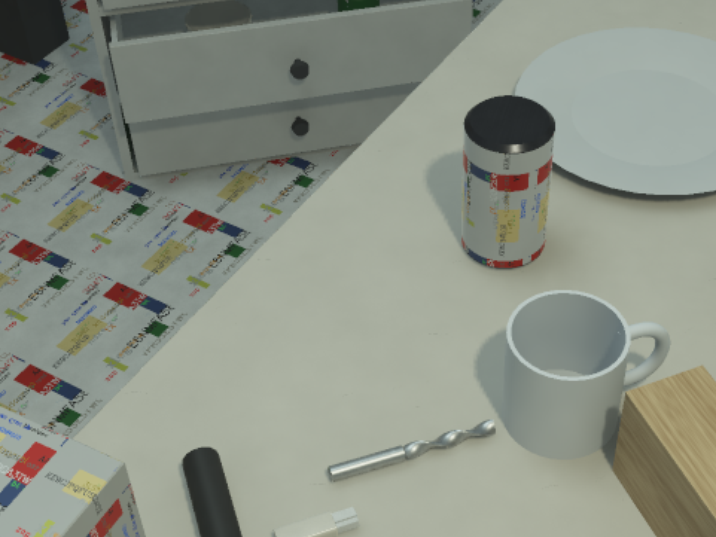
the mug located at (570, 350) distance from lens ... 34.4 inches
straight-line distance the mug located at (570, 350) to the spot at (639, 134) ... 11.1 inches
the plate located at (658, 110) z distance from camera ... 43.3 inches
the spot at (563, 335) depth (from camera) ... 34.1 inches
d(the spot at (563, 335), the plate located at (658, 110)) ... 12.7 inches
